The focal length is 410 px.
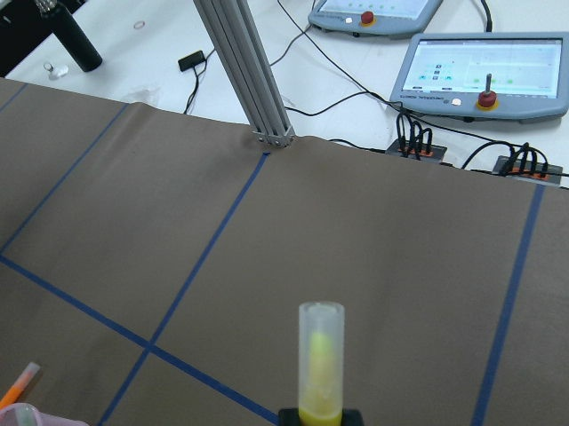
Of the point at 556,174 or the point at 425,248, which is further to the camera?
the point at 556,174

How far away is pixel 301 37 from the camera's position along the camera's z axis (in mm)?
1050

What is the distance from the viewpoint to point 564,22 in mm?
829

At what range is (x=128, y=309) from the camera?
0.602 m

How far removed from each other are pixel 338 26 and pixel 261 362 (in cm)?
81.3

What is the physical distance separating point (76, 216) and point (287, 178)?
398 millimetres

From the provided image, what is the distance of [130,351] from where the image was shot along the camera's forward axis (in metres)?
0.562

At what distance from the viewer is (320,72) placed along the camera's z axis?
95.4cm

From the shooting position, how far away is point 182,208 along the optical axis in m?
0.687

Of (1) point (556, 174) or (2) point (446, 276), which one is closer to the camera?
(2) point (446, 276)

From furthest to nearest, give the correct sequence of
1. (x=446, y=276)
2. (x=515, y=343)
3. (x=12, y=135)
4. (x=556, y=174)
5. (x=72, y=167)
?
(x=12, y=135)
(x=72, y=167)
(x=556, y=174)
(x=446, y=276)
(x=515, y=343)

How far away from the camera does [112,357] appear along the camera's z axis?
0.565m

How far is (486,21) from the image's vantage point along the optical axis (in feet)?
2.943

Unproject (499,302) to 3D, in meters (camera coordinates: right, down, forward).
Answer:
(0.246, 0.104, 0.469)

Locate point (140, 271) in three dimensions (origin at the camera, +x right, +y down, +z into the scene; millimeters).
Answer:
(-224, 93, 636)

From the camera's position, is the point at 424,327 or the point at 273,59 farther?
the point at 273,59

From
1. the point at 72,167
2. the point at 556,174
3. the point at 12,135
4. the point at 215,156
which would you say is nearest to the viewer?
the point at 556,174

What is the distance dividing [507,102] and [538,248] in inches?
13.29

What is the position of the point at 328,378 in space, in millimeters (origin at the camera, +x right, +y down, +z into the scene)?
(15, 58, 141)

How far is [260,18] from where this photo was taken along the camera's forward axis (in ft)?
3.797

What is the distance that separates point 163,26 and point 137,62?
0.174 meters

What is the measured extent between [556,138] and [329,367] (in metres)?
0.722

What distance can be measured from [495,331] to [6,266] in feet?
2.540
